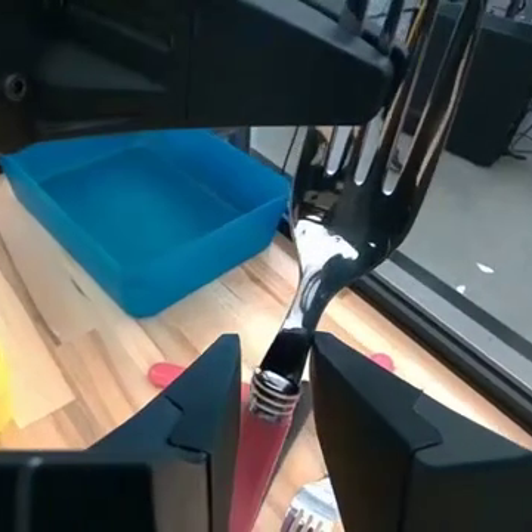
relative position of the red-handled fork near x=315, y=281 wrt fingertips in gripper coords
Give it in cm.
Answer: Right 0.8 cm, up 1.5 cm, forward 0.6 cm.
